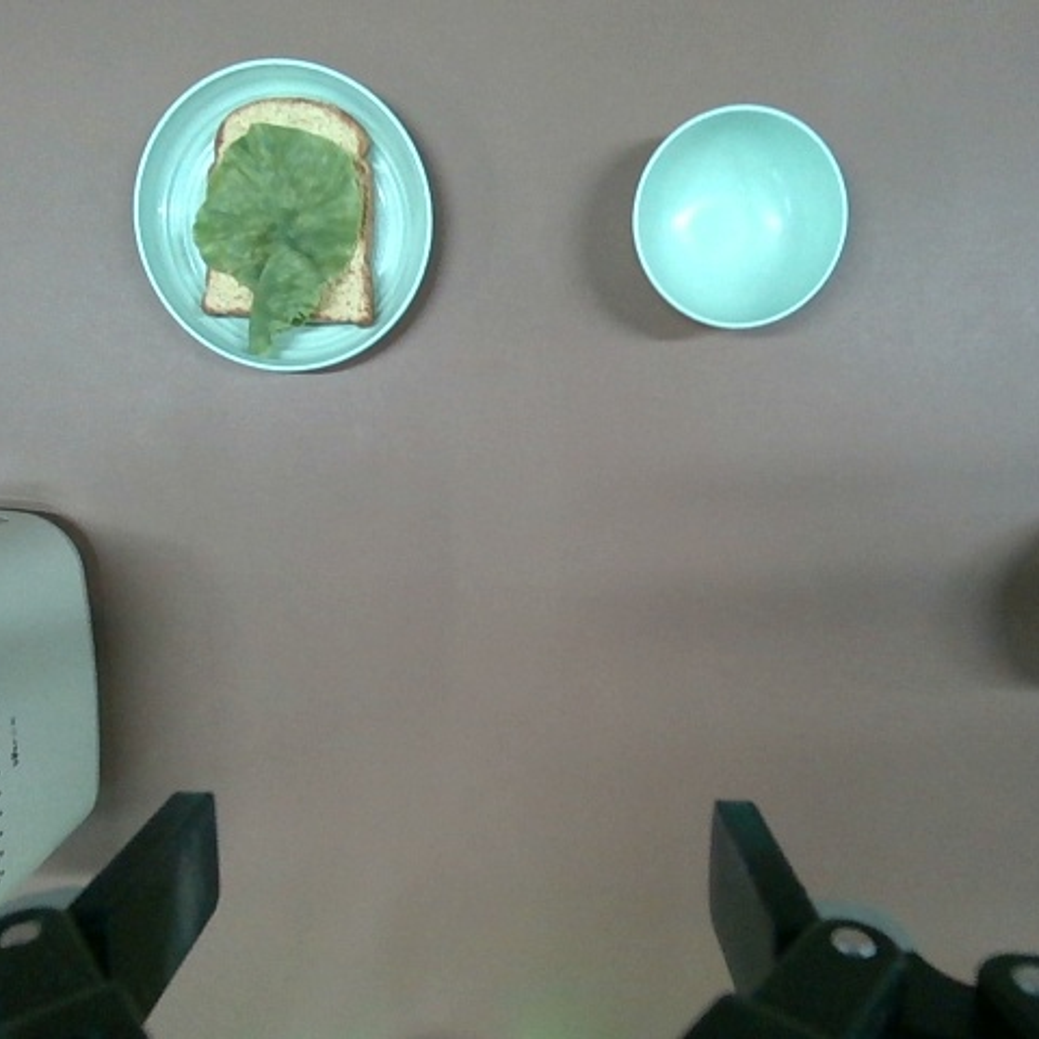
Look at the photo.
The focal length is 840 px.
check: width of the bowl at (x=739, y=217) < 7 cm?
No
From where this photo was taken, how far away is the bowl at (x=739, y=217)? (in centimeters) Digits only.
56.8
